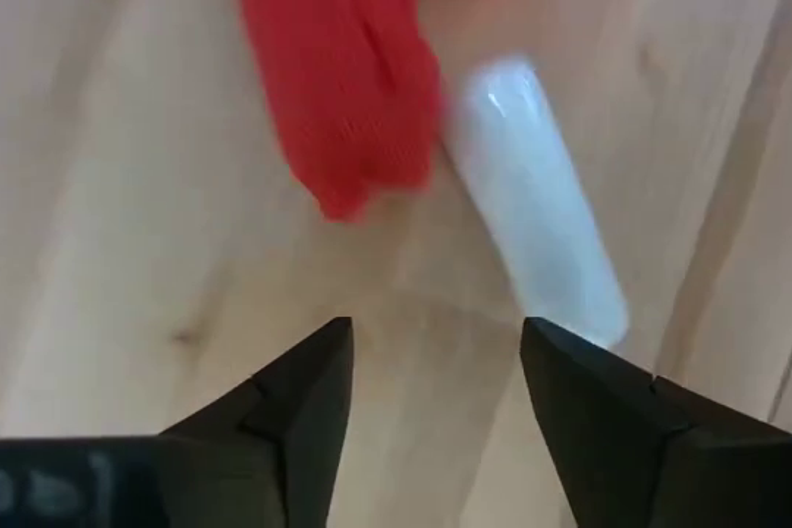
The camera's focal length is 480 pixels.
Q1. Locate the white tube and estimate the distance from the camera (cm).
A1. (546, 198), 13.0 cm

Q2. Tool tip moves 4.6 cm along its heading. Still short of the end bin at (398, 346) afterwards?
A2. I don't see the end bin anywhere in the frame.

